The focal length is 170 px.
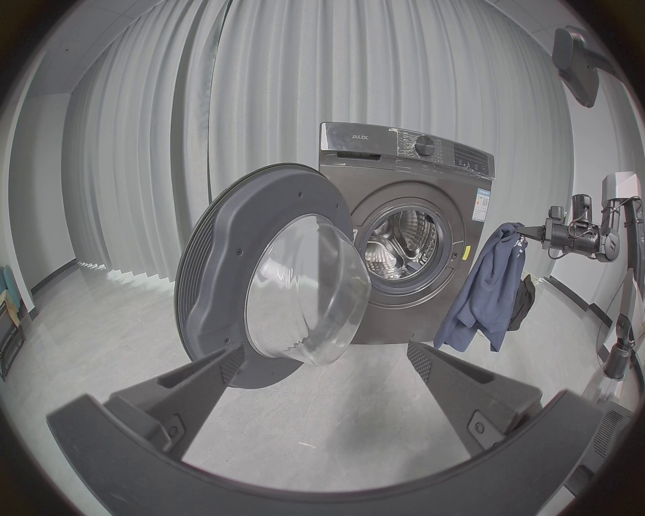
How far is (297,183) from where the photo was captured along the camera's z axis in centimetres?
24.7

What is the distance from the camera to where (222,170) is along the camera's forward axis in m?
0.87

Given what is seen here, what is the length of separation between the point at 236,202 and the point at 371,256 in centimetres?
75.0

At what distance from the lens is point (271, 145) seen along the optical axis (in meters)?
0.85

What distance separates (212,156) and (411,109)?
1.18 metres

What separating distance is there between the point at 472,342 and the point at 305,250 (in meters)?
1.02

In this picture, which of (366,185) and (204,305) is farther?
(366,185)

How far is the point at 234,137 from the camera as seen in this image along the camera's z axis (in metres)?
0.81

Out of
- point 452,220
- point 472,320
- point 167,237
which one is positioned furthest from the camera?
point 167,237

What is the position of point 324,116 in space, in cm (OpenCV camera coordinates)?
(1.0, -75.2, 77.3)

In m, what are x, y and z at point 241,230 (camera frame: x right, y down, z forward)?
(-0.094, -0.030, 0.189)

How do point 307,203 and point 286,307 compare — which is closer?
point 286,307

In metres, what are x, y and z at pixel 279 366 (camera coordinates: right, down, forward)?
(-0.087, 0.221, 0.311)

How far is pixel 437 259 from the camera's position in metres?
0.57

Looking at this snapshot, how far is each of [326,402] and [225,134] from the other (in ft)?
4.50

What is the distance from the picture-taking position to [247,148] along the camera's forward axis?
33.12 inches

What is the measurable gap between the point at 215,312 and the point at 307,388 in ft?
1.82

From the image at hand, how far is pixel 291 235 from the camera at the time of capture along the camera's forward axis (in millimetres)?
255

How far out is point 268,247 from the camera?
0.23 metres

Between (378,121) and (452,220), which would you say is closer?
(452,220)

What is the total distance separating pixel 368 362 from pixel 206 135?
1.45m

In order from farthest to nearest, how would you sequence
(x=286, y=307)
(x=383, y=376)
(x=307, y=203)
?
1. (x=383, y=376)
2. (x=307, y=203)
3. (x=286, y=307)

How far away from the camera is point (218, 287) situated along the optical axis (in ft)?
0.59
